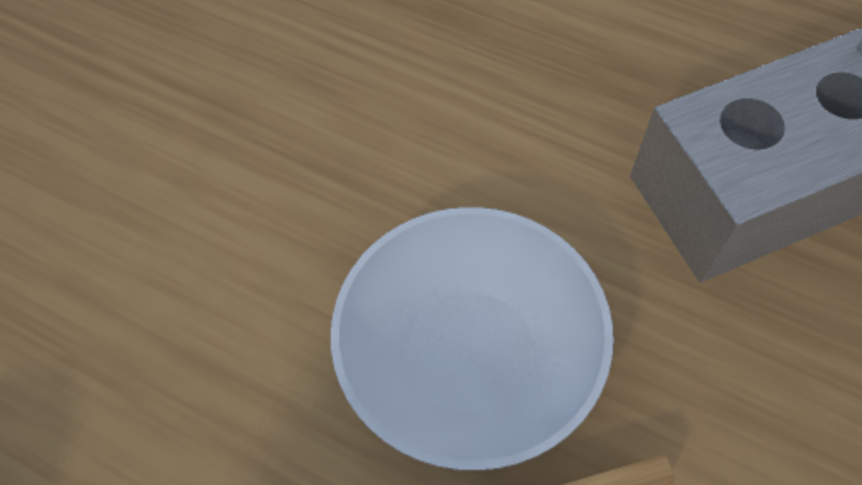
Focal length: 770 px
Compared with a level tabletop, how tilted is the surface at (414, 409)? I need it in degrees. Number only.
35
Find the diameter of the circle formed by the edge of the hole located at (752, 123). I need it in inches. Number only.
1
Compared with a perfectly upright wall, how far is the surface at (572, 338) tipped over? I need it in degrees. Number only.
49
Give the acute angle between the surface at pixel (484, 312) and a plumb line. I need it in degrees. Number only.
90
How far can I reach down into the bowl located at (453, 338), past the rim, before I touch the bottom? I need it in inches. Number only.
1
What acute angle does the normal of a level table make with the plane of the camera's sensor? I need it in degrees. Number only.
61
